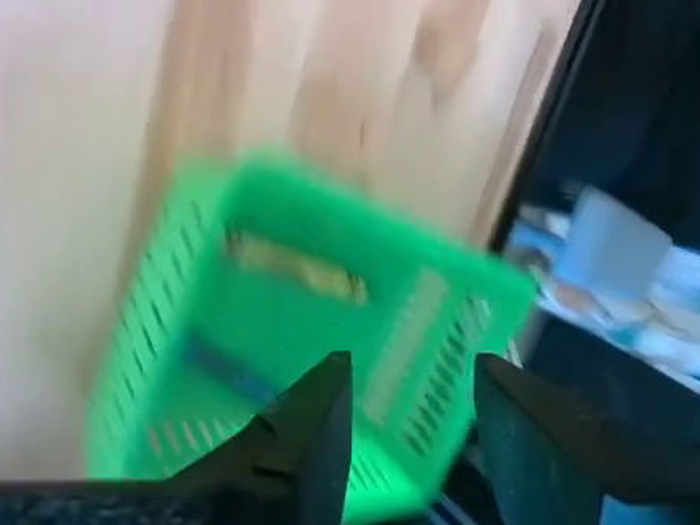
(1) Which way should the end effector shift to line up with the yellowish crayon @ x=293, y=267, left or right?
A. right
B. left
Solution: B.
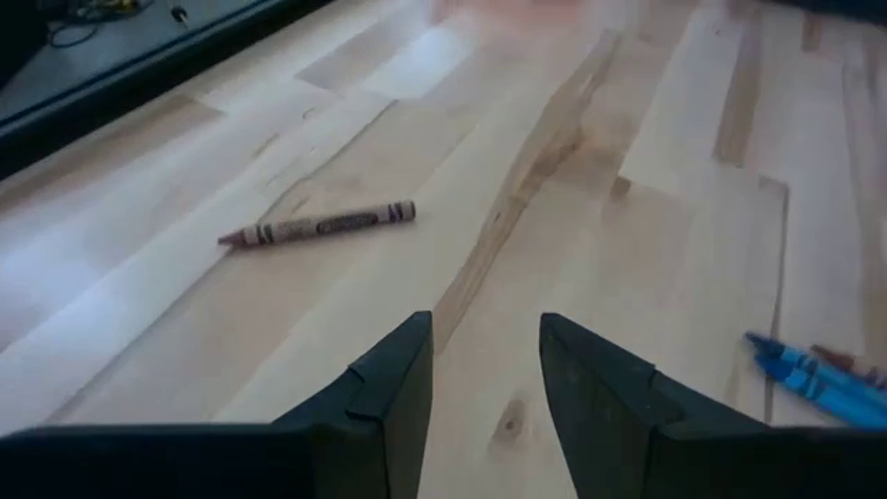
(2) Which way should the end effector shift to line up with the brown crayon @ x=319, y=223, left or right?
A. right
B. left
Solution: B.
